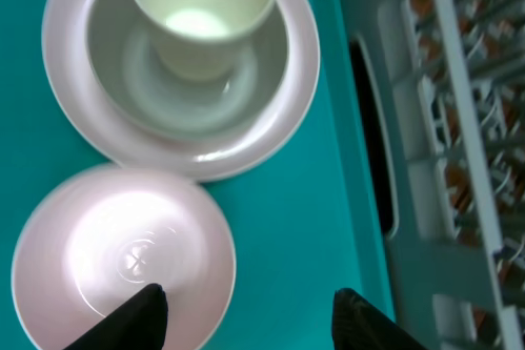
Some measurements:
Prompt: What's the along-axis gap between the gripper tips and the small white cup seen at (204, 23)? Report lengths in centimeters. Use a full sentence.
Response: The axial distance from the jaws to the small white cup seen at (204, 23) is 19.9 centimeters.

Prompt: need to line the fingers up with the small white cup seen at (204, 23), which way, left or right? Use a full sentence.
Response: With the gripper as reference, the small white cup seen at (204, 23) sits to the left.

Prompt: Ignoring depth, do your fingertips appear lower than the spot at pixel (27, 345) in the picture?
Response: No.

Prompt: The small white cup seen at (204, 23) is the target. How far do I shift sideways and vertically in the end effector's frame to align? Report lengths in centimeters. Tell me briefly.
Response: Go 3.3 centimeters left and 6.7 centimeters up.

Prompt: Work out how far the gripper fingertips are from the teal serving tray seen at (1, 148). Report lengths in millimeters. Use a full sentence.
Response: From the end effector fingertips to the teal serving tray seen at (1, 148) it is 220 millimeters.

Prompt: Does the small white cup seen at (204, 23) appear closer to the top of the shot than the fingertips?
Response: Yes.

